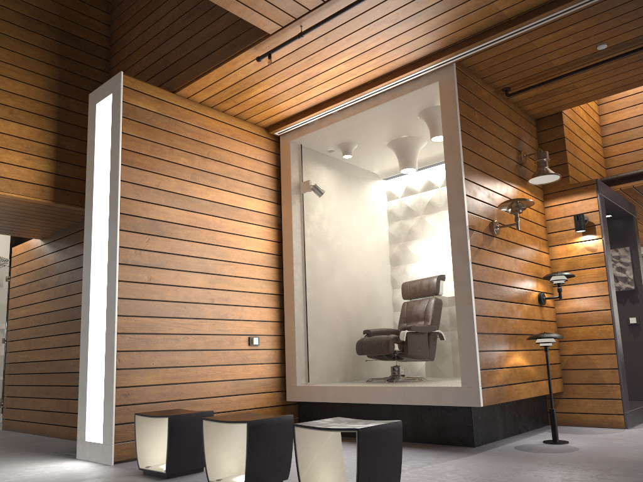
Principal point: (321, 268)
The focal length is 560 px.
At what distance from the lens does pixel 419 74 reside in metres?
4.59

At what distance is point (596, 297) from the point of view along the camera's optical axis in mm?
5195

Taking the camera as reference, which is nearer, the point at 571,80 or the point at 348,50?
the point at 348,50

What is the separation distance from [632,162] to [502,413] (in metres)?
3.61

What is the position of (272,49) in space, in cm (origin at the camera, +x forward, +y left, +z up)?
(415, 36, 164)

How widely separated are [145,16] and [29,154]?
172cm

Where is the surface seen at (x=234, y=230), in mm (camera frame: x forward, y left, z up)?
(5205, 814, 363)

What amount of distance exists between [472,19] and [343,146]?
2.08m

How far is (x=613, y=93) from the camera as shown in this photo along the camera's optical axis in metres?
5.19

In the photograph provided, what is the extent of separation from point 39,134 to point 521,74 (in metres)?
4.37

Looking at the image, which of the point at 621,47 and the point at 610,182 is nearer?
the point at 621,47

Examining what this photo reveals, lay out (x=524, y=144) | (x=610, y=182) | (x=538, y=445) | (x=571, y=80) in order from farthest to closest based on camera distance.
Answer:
(x=610, y=182), (x=524, y=144), (x=571, y=80), (x=538, y=445)

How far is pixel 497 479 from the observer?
3142 millimetres

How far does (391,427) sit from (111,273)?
266 cm

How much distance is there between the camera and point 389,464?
103 inches

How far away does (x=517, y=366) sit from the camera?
15.2ft

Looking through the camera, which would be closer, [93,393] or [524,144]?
[93,393]

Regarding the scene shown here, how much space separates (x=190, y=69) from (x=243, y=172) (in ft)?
3.49

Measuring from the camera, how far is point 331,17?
3.77 m

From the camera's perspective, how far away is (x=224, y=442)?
10.9ft

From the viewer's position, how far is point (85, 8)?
5668mm

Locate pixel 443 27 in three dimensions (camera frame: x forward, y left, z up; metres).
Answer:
(4.07, -0.89, 1.76)

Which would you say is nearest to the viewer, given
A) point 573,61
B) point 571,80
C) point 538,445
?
point 538,445
